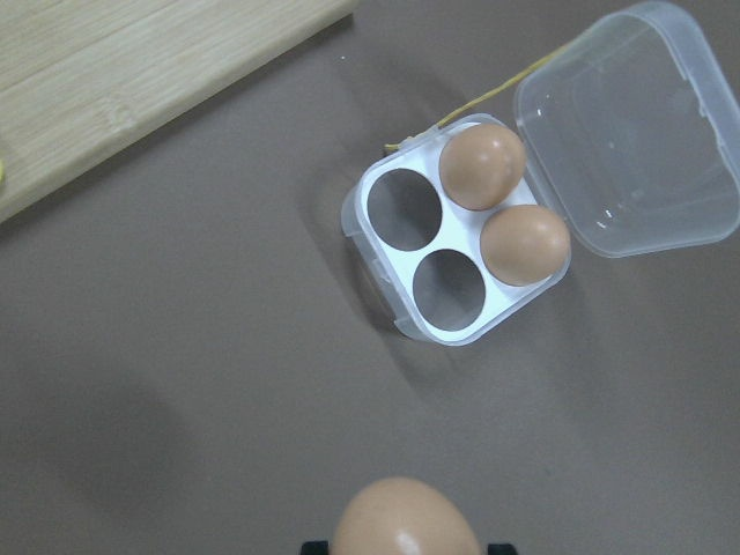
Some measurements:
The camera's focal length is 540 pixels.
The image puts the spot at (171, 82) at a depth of 25.5 cm.
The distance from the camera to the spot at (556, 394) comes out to 32.7 cm.
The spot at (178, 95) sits 25.6 cm from the camera.
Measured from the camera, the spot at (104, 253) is 25.2 cm away.
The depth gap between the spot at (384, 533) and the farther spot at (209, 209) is 13.2 cm.
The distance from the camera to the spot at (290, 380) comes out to 27.4 cm.
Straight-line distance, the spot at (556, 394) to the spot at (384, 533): 21.8 cm.
